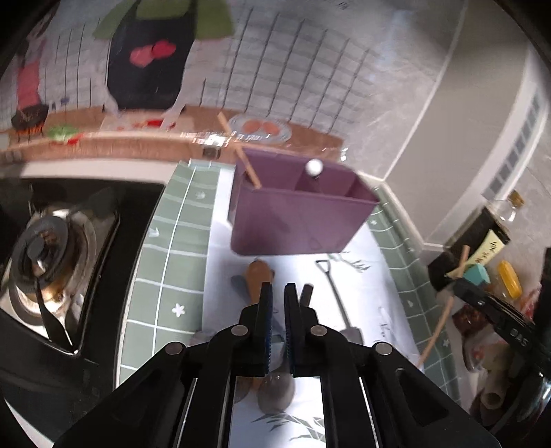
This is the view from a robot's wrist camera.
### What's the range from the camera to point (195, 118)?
31.7 cm

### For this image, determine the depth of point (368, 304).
27.5 cm

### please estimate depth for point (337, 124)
35.6 cm

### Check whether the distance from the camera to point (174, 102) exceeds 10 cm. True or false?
true

